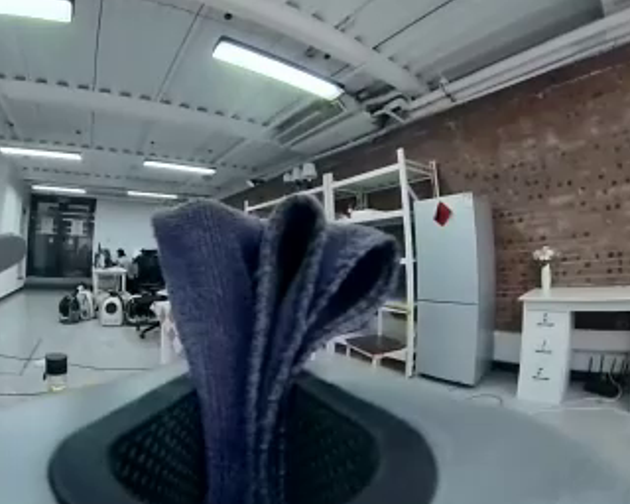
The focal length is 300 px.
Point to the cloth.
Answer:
(256, 306)

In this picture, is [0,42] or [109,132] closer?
[0,42]

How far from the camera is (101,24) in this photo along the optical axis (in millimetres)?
1520

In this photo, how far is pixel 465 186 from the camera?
292.2cm

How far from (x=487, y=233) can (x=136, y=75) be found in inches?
145.64

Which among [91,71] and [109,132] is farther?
[109,132]

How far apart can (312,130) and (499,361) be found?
3.23m

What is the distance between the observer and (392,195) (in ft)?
11.58

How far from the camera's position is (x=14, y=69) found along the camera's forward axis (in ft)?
5.36

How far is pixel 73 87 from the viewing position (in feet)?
7.29

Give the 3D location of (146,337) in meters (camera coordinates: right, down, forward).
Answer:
(-2.057, 1.147, 3.318)

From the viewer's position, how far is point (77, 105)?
235.4 centimetres

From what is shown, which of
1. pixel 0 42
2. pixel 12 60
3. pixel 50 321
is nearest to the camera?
pixel 0 42

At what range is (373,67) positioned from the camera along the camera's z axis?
2.43 m

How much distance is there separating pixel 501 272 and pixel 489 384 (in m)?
1.01

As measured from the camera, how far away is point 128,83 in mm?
2420

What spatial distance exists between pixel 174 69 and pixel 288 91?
4.209ft

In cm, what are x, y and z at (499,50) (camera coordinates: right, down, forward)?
(189.4, -184.4, 237.0)
